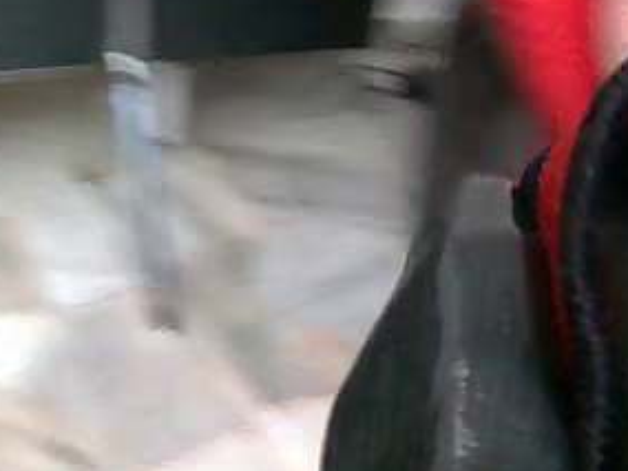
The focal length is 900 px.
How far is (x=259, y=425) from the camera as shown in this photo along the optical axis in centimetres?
118.4

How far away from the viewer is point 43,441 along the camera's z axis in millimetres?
1120

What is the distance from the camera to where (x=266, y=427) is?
1.181 meters

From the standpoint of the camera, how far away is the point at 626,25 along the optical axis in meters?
0.970
